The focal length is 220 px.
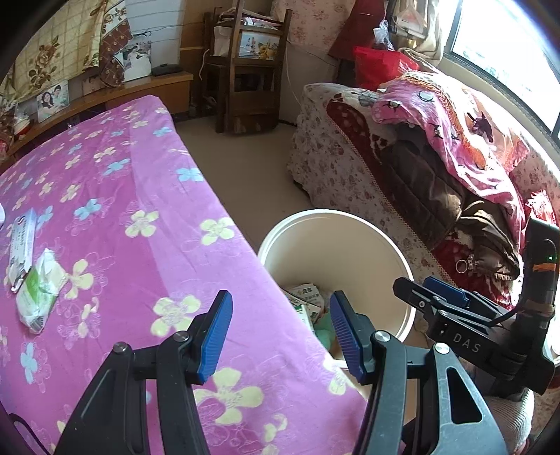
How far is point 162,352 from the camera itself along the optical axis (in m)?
0.063

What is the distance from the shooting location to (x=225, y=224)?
0.208 meters

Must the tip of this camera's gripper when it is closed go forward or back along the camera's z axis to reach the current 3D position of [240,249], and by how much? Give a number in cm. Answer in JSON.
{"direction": "forward", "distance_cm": 6.3}

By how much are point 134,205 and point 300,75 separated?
1.459 m

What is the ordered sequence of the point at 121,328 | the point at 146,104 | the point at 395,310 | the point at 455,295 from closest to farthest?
the point at 121,328 → the point at 455,295 → the point at 395,310 → the point at 146,104

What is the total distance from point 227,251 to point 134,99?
1.289 meters

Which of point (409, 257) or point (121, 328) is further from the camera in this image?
point (409, 257)

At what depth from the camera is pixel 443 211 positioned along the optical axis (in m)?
0.403

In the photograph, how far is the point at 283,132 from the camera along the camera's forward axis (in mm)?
1370

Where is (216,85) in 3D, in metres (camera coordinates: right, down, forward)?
(-0.425, -1.050, 1.129)

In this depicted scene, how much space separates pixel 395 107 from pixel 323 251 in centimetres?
39.7

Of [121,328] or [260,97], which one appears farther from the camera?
[260,97]

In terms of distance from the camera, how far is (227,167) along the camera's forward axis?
1.002 metres

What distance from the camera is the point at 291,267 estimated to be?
0.458m

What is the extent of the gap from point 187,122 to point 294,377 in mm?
1637

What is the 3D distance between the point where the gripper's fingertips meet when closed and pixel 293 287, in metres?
0.406

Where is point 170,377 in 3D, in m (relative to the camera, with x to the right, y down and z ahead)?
(-0.035, 0.044, 0.053)

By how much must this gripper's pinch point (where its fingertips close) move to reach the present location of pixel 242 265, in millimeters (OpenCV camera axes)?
(-32, -14, 53)

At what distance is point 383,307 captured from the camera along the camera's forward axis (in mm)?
364

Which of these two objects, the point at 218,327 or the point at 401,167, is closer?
the point at 218,327

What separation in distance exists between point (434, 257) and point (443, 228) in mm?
83

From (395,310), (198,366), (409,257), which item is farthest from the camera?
(409,257)

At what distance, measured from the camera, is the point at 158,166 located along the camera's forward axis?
0.816ft

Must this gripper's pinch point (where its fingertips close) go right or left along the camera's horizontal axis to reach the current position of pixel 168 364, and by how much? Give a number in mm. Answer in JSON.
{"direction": "left", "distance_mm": 38}

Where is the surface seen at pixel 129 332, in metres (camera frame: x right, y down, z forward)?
(-0.115, 0.070, 0.124)

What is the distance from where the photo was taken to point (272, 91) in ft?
3.672

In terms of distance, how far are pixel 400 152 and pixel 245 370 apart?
21.20 inches
